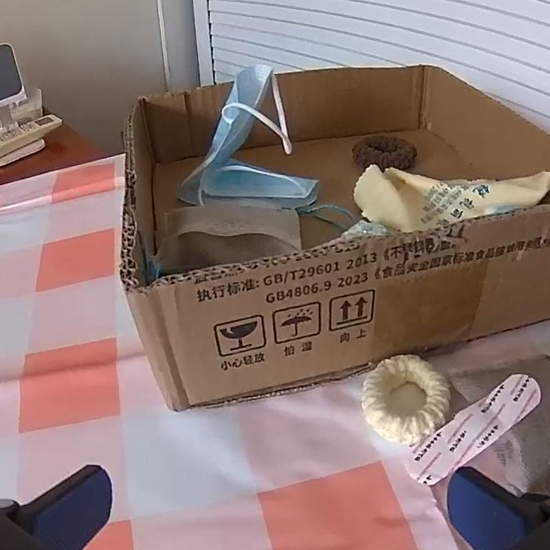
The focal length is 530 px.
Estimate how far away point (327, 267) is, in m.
0.20
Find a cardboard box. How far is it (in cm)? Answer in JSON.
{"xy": [224, 333], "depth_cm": 21.1}
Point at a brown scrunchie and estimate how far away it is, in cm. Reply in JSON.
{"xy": [389, 151], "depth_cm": 37.8}
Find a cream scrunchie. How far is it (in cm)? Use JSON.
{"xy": [396, 371], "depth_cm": 23.9}
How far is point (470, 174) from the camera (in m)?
0.36
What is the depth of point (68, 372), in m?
0.26
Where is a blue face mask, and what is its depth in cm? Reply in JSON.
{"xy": [220, 177], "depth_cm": 32.8}
